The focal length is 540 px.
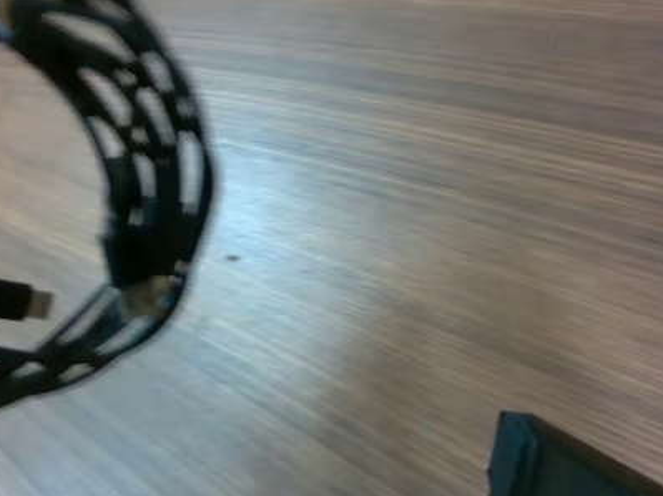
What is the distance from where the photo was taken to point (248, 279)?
0.915 feet

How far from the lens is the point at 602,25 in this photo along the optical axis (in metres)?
0.254

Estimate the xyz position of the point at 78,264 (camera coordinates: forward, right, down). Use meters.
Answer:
(0.324, -0.161, 0.011)

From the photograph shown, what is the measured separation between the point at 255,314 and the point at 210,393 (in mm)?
46

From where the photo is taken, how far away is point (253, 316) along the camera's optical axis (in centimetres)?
27.2

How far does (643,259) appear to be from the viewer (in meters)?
0.223

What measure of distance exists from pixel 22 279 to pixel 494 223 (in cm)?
29.5

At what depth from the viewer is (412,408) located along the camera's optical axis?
0.234 metres

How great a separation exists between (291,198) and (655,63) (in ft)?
0.546

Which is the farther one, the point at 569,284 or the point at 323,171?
the point at 323,171

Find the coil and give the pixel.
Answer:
[145,160]

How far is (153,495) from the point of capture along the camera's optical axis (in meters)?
0.263

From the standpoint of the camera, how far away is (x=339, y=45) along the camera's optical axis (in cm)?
30.0

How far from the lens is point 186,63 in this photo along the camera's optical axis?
339mm

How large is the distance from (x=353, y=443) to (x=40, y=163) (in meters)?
0.293

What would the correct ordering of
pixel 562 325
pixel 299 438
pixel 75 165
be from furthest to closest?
1. pixel 75 165
2. pixel 299 438
3. pixel 562 325

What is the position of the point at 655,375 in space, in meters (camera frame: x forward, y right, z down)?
(0.211, 0.114, 0.046)

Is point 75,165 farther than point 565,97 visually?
Yes
